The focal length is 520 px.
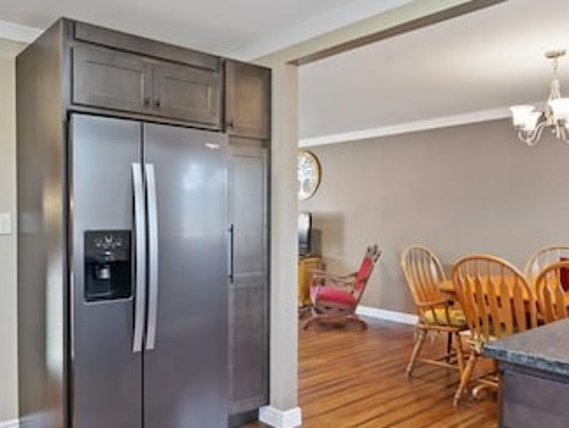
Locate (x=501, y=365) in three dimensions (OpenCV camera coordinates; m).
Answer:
(0.53, 0.37, 1.28)

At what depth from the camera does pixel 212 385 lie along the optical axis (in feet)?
9.30

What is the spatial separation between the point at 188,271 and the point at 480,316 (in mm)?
1945

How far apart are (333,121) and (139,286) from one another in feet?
13.8

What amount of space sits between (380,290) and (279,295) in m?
3.81

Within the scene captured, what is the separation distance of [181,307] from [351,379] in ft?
6.68

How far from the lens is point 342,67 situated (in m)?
4.06

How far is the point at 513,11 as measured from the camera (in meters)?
2.97

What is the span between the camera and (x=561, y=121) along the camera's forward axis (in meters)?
3.94

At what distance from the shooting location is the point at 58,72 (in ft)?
7.80

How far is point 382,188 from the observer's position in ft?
22.2

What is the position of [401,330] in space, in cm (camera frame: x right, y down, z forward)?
(136, 137, 608)

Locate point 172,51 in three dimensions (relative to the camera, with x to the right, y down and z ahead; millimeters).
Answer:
(-596, -850, 2739)

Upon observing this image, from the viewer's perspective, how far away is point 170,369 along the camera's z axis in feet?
8.70

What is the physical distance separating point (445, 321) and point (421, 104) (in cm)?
228

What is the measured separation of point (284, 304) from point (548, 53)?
8.21 ft

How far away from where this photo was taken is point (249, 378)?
313 cm

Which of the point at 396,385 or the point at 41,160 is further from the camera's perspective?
the point at 396,385

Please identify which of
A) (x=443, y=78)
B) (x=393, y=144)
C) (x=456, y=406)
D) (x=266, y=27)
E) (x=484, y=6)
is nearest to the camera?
(x=484, y=6)

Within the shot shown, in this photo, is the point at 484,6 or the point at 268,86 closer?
the point at 484,6

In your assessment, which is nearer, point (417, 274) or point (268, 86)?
point (268, 86)

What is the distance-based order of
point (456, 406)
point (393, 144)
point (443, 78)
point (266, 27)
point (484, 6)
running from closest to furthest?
point (484, 6) → point (266, 27) → point (456, 406) → point (443, 78) → point (393, 144)

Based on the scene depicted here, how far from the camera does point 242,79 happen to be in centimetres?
309
